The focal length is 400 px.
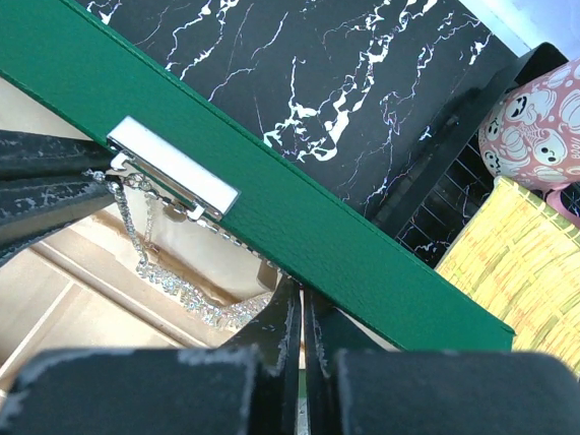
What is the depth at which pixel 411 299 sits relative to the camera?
0.115 metres

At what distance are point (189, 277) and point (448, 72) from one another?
0.309m

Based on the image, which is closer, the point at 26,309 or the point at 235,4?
the point at 26,309

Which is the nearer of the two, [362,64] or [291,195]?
[291,195]

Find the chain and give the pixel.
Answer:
(181, 288)

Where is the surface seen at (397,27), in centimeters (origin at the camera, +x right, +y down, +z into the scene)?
(9.9, -17.3, 36.4)

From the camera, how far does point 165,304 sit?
0.245 m

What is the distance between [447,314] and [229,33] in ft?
0.971

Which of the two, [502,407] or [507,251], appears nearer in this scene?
[502,407]

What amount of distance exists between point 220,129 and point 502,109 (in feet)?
0.950

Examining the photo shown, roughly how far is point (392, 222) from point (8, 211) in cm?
26.1

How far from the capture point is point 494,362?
0.032 m

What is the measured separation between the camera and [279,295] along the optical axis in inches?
4.66

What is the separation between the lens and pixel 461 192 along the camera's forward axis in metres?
0.360

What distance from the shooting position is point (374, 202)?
1.128 ft

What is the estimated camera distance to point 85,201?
0.098 meters

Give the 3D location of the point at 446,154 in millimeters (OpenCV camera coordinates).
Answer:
(123, -49, 309)

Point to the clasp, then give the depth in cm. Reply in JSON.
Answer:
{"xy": [173, 166], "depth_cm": 9.8}

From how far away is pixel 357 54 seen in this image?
1.159ft
